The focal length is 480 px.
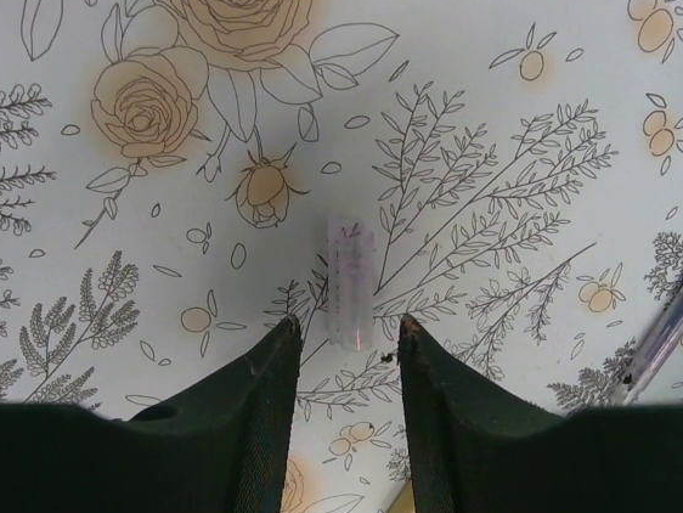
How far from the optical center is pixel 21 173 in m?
0.131

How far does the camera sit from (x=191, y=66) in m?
0.129

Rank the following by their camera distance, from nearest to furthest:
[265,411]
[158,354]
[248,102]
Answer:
[265,411]
[248,102]
[158,354]

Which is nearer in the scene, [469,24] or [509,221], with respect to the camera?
[469,24]

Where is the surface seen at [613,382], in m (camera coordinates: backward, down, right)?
(-0.198, 0.053, 0.115)

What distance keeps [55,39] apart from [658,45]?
177mm

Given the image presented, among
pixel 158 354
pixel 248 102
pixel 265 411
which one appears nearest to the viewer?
pixel 265 411

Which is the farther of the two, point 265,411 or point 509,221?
point 509,221

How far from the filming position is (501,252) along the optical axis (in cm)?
16.6

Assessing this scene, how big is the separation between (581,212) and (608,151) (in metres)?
0.022

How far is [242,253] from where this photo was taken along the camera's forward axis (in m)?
0.150

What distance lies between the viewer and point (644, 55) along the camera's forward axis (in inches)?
5.93

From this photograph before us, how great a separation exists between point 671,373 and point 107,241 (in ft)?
0.749

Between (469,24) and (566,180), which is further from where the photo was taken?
(566,180)

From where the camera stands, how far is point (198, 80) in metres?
0.131

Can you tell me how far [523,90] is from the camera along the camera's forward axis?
14.7cm

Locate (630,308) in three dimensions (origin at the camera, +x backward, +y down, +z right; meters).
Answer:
(-0.185, 0.020, 0.115)

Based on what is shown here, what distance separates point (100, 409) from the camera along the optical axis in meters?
0.159

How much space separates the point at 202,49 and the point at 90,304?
3.24 inches

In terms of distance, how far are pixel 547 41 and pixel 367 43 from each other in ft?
0.185

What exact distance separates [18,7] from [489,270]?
155mm

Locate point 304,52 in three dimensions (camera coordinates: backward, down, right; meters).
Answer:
(-0.133, -0.056, -0.010)

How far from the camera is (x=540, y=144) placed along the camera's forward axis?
0.507 ft
